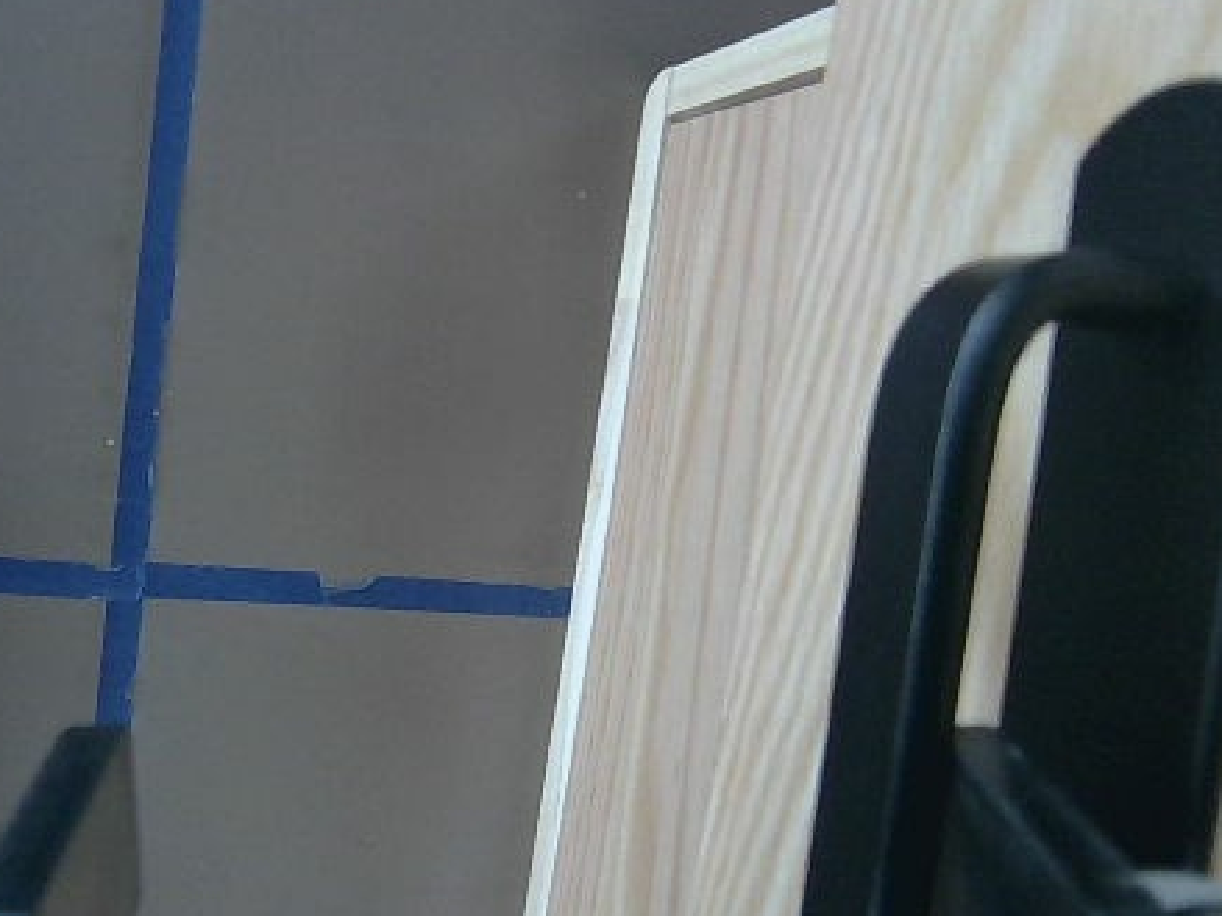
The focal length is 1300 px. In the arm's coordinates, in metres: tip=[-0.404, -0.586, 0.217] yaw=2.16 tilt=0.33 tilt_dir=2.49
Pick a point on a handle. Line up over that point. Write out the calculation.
Handle: at (906, 705)
Going straight down, the gripper lands at: (249, 519)
Error right in the image ~ 0.031 m
Error up in the image ~ 0.013 m (measured parallel to the ground, though from here the point appears below the landing spot)
Image right, in the arm's axes = (cos(yaw), sin(yaw)) = (cos(2.16), sin(2.16)) = (-0.556, 0.831)
Image up, in the arm's axes = (-sin(yaw), cos(yaw)) = (-0.831, -0.556)
Move = error right * image right + error up * image up = 0.031 * (-0.556, 0.831) + 0.013 * (-0.831, -0.556) = (-0.028, 0.019) m
Target = tip + move = (-0.404, -0.586) + (-0.028, 0.019) = (-0.432, -0.567) m
Length of the move = sqrt((-0.028)**2 + 0.019**2) = 0.034 m
Lined up before the move (within 0.02 m)? 0.034 >= 0.02, so no
